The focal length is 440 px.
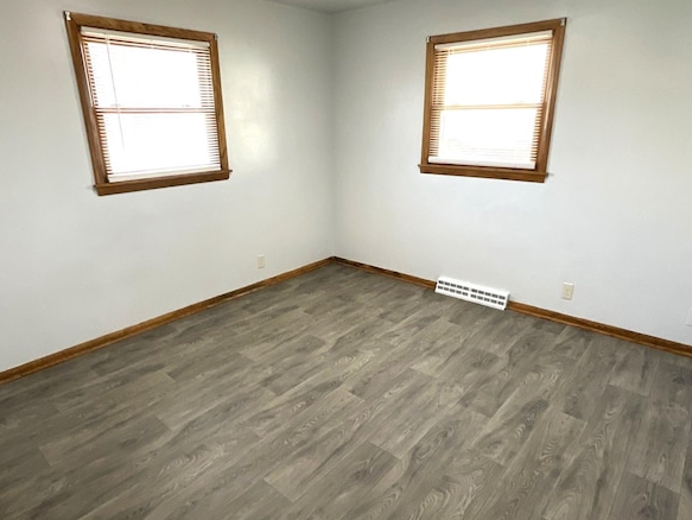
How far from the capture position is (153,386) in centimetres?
261

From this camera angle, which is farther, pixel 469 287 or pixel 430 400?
pixel 469 287

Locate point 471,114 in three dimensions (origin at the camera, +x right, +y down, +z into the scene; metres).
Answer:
(0.98, -1.13, 3.49)

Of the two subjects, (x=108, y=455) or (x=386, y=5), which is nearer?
(x=108, y=455)

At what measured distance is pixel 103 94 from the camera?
2.81 metres

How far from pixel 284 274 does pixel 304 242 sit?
40 centimetres

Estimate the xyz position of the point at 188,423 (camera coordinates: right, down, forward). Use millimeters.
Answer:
(-831, 859, 2293)

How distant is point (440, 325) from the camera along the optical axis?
11.0 feet

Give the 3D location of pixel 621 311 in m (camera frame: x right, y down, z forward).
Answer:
(1.93, 0.36, 3.14)

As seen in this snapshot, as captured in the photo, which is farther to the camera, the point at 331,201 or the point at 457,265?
the point at 331,201

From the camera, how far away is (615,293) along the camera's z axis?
10.3 feet

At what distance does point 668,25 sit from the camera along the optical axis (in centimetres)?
264

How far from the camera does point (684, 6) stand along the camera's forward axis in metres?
2.57

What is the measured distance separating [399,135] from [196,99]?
5.67 ft

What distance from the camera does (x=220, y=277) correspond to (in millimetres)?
3772

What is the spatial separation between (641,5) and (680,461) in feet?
8.28

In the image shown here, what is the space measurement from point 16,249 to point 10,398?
0.86 metres

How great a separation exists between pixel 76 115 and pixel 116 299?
48.8 inches

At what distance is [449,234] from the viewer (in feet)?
12.8

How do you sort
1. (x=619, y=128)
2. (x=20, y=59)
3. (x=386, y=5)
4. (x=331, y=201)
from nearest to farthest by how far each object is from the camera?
(x=20, y=59) < (x=619, y=128) < (x=386, y=5) < (x=331, y=201)

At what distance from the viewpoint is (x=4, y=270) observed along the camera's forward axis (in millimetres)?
2559

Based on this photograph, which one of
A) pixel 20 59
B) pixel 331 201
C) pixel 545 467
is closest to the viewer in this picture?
pixel 545 467

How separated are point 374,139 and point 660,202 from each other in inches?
90.3
